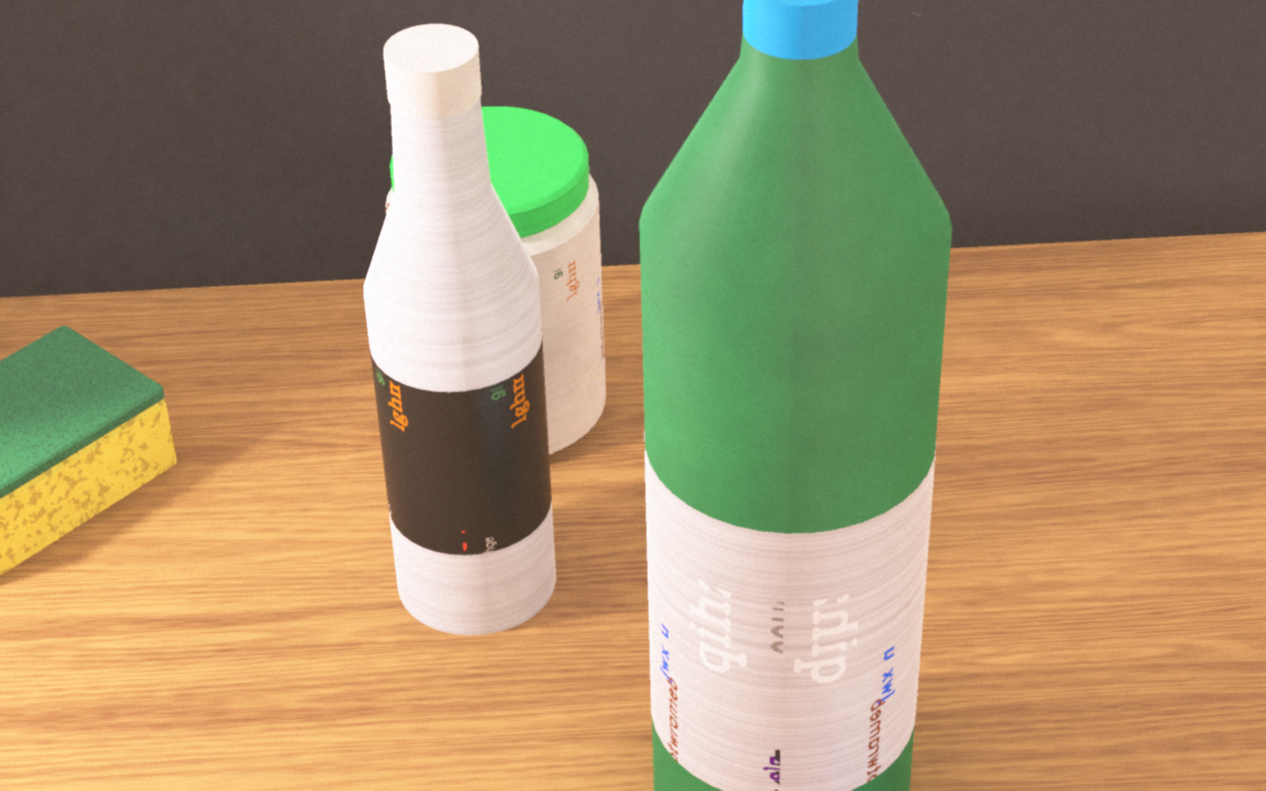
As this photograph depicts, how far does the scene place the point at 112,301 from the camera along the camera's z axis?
1040 mm

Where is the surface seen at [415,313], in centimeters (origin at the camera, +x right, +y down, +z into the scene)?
(-7.2, -2.7, 78.4)

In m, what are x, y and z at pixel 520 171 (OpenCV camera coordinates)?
(-0.042, -0.084, 0.889)

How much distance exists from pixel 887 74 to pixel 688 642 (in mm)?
412

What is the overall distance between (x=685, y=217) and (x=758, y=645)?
14.3 cm

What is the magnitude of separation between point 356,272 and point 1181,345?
0.381m

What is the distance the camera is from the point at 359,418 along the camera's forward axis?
972 millimetres

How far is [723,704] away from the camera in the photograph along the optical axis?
73.2cm

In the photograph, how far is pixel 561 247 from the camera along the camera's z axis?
0.887 m

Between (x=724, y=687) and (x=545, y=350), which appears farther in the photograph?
(x=545, y=350)

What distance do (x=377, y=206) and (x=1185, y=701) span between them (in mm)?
447

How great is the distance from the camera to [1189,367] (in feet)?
3.236

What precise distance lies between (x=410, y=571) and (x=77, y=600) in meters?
0.131

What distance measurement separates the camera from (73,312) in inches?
40.69

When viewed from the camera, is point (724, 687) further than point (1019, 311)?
No

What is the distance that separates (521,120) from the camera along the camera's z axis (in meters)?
0.917

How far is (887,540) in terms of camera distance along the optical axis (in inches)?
27.36

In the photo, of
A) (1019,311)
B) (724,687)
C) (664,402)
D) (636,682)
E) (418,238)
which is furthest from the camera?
(1019,311)

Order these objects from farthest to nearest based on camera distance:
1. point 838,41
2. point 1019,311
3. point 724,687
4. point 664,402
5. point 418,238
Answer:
point 1019,311, point 418,238, point 724,687, point 664,402, point 838,41

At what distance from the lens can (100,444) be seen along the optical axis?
0.911 m

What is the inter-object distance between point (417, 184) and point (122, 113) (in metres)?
0.329

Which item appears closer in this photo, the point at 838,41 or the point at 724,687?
the point at 838,41

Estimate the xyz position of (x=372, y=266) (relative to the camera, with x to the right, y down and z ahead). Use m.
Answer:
(-0.088, -0.044, 0.799)
